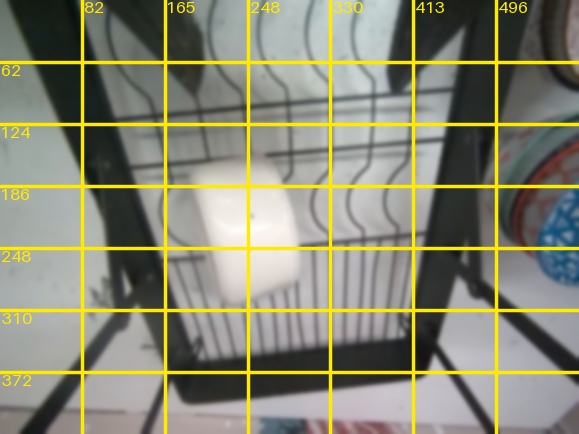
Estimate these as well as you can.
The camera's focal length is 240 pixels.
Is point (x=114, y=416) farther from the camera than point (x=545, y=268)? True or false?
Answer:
True.
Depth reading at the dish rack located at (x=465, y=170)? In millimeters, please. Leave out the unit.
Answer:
194
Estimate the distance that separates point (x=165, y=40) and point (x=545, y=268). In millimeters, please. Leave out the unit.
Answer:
273
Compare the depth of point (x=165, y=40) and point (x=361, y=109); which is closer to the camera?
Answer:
point (x=165, y=40)
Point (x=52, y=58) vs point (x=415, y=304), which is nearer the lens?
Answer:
point (x=52, y=58)
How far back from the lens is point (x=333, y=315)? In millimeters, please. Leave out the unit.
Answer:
310
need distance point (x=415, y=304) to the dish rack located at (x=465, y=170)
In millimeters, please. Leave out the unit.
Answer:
152
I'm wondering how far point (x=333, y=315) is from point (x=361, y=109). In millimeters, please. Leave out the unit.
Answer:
228
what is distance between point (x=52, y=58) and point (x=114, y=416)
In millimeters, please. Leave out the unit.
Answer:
492
